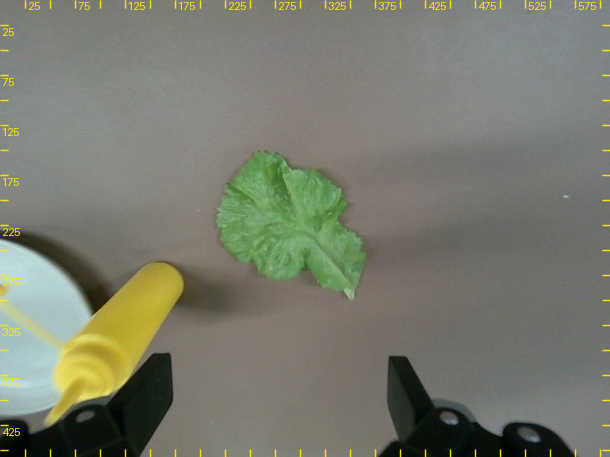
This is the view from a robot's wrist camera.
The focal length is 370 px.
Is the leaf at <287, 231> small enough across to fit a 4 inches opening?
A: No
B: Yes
A
